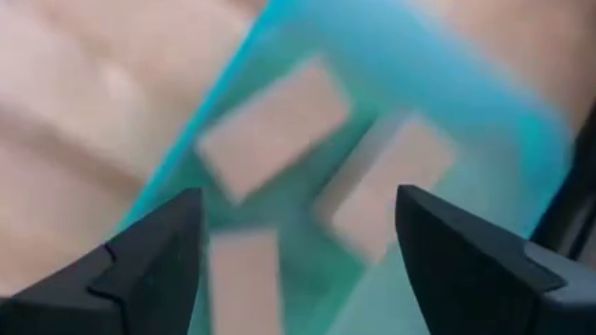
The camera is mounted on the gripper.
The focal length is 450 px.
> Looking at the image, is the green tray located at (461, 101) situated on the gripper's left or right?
Right
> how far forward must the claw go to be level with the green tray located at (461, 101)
5.0 inches
